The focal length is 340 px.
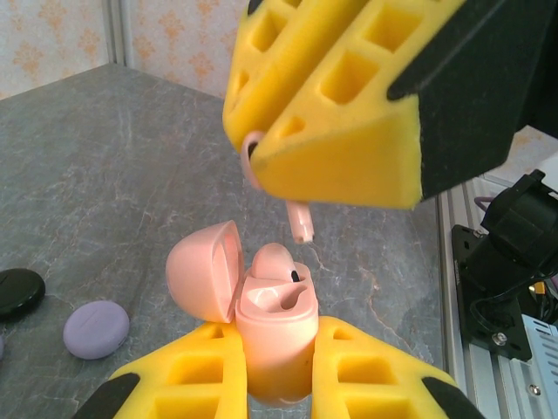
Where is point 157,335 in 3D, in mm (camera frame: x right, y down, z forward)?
(-104, 111, 303)

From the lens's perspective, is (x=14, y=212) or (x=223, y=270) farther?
(x=14, y=212)

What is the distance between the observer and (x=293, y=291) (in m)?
0.089

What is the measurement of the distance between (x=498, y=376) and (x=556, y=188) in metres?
0.194

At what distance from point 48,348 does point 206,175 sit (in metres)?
0.283

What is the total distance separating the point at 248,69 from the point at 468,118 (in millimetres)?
54

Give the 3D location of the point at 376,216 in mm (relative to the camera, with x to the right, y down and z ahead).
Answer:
(147, 8, 498)

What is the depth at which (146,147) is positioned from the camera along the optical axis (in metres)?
0.518

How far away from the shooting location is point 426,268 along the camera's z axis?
435mm

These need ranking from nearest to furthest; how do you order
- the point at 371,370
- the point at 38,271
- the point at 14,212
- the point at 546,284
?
the point at 371,370
the point at 38,271
the point at 14,212
the point at 546,284

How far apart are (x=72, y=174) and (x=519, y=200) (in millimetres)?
517

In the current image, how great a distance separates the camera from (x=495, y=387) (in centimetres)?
33.2

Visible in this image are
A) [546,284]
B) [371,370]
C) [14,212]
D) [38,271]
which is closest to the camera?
[371,370]

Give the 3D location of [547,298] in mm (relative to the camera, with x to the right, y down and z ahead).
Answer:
(346, 111, 431)

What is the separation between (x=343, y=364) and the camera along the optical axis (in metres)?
0.069

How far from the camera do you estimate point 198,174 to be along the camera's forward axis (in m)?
0.493

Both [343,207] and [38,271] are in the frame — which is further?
[343,207]

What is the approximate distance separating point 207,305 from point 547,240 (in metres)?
0.366

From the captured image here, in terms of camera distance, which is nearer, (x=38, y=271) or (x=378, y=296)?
(x=38, y=271)

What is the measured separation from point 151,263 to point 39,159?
0.238 m

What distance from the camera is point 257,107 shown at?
0.297 ft

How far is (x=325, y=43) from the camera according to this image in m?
0.089

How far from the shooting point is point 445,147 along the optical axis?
0.240 feet
